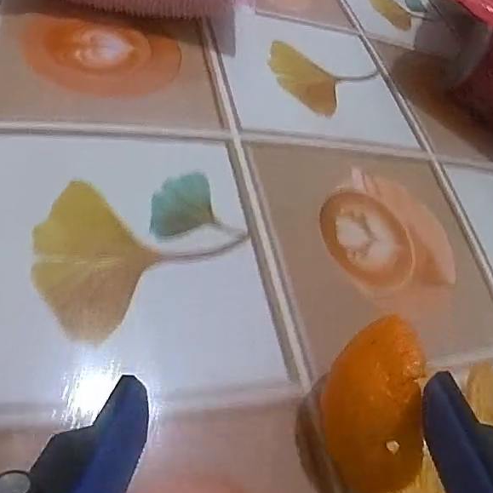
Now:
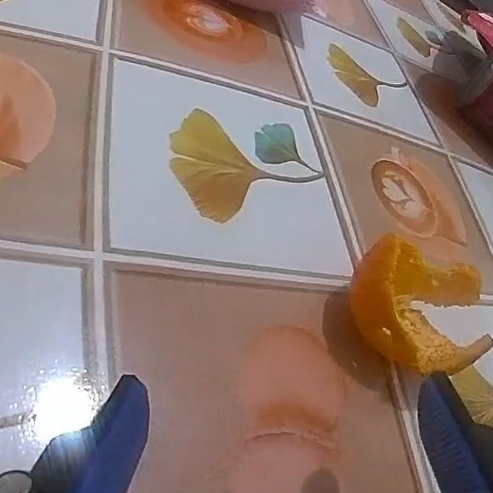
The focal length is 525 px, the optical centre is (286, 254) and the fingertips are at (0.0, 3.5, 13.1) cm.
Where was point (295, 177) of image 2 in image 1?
[206, 249]
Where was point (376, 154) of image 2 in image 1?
[329, 185]
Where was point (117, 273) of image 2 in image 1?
out of view
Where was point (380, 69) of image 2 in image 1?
[341, 60]
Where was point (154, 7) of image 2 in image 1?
[34, 48]
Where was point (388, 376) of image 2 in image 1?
out of view
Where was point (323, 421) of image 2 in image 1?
out of view
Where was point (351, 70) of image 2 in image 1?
[300, 71]
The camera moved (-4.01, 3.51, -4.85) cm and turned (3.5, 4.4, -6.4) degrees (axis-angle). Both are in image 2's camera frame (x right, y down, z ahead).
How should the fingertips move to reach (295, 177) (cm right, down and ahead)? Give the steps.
Match in image 1: (206, 249)
Lens distortion: small
Without the rotation = (206, 249) rotated by (-3.5, -4.4, 6.4) degrees = (163, 270)
Shift in x = 163 − 295 = -132 px
Pixels from centre = 163 − 286 = -123 px
Depth = (focal length × move right − pixels from centre × move ahead) / shift = (525 × (-4.01) − (-123) × (-4.85)) / (-132) = (-2105.25 − 596.55) / (-132) = -2701.8 / (-132) = 20.5 cm
Right of the camera = (x − centre x) × depth / focal length = (295 − 286) × 20.5 / 525 = 0.4 cm
Down from the camera = (y − centre y) × depth / focal length = (177 − 254) × 20.5 / 525 = -3.0 cm
Offset = (right, down, depth) − fingertips = (0.4, -3.0, 20.5) − (0.0, 3.5, 13.1) = (0.4, -6.5, 7.4) cm
Is that point where the fingertips would close? no
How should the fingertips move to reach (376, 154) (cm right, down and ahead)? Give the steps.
Match in image 1: (329, 185)
Lens distortion: small
Without the rotation = (329, 185) rotated by (-3.5, -4.4, 6.4) degrees = (294, 220)
Shift in x = 294 − 376 = -82 px
Pixels from centre = 294 − 286 = 8 px
Depth = (focal length × move right − pixels from centre × move ahead) / shift = (525 × (-4.01) − 8 × (-4.85)) / (-82) = (-2105.25 − (-38.8)) / (-82) = -2066.45 / (-82) = 25.2 cm
Right of the camera = (x − centre x) × depth / focal length = (376 − 286) × 25.2 / 525 = 4.3 cm
Down from the camera = (y − centre y) × depth / focal length = (154 − 254) × 25.2 / 525 = -4.8 cm
Offset = (right, down, depth) − fingertips = (4.3, -4.8, 25.2) − (0.0, 3.5, 13.1) = (4.3, -8.3, 12.1) cm
Is that point where the fingertips would close? no
